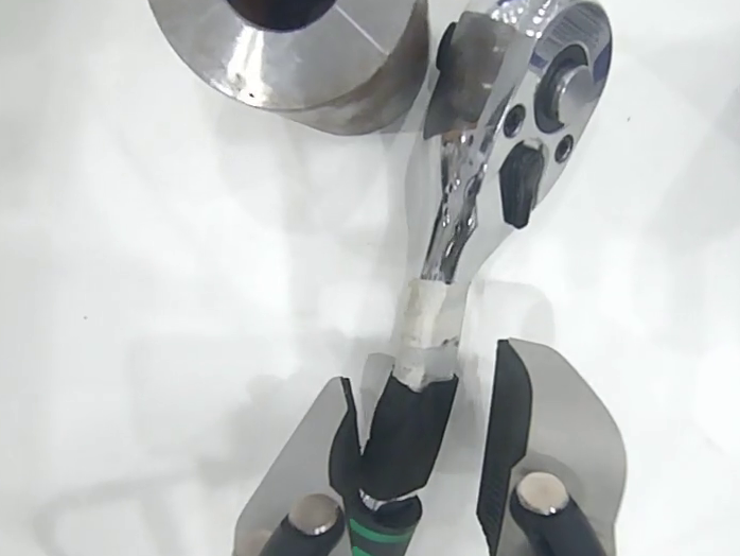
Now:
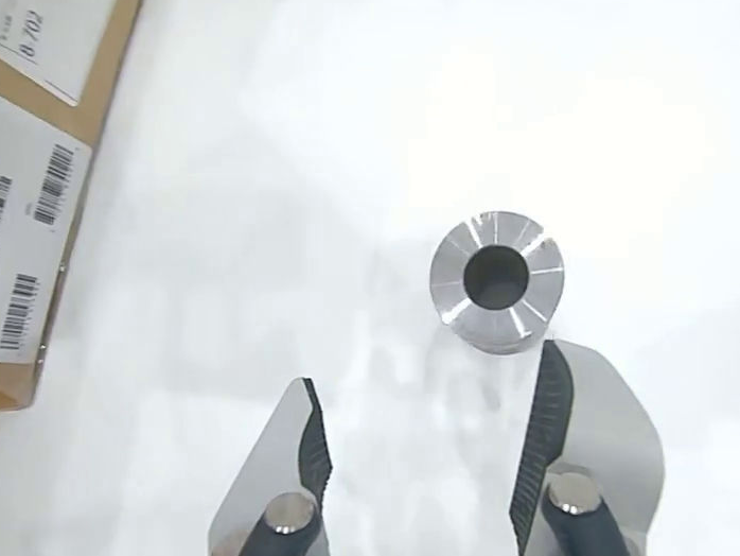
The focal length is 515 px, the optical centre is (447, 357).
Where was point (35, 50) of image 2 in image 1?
out of view
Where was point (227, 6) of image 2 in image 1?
out of view
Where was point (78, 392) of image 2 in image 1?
out of view
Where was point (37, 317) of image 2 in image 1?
out of view
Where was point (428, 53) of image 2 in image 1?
out of view
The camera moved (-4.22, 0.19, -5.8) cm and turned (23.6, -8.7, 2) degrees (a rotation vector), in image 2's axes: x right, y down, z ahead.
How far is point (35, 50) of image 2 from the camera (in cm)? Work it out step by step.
In image 1: out of view, so can't triangulate
Depth: about 18.1 cm
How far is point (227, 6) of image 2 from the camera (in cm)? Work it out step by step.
In image 1: out of view, so can't triangulate
Depth: about 21.3 cm
